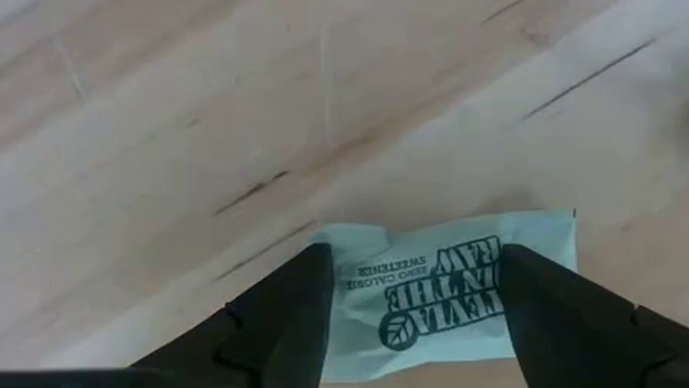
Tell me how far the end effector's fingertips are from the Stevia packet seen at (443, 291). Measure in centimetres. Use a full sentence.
The Euclidean distance from the gripper fingertips to the Stevia packet seen at (443, 291) is 0.9cm.
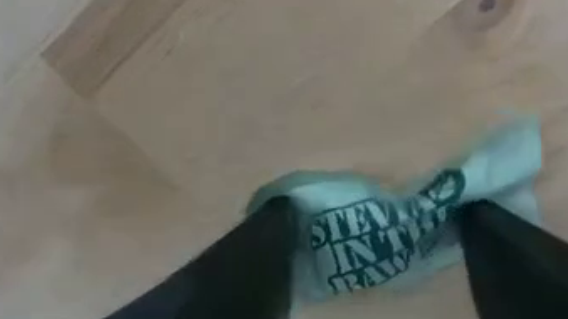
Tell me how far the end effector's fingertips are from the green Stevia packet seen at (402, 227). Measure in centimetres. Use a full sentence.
The Euclidean distance from the gripper fingertips to the green Stevia packet seen at (402, 227) is 0.5cm.
